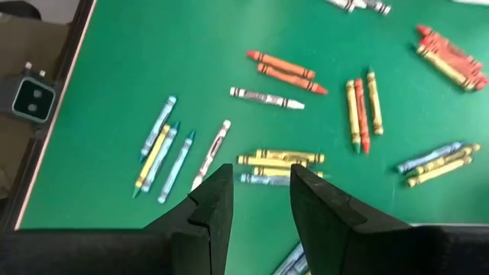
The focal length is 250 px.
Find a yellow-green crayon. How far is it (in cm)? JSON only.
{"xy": [415, 180], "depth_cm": 27.2}
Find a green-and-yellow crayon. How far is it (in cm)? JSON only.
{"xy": [263, 153], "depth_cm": 28.7}
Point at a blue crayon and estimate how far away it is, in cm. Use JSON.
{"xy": [454, 146], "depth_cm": 28.0}
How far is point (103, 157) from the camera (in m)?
0.299
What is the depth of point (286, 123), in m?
0.301
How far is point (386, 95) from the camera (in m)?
0.306
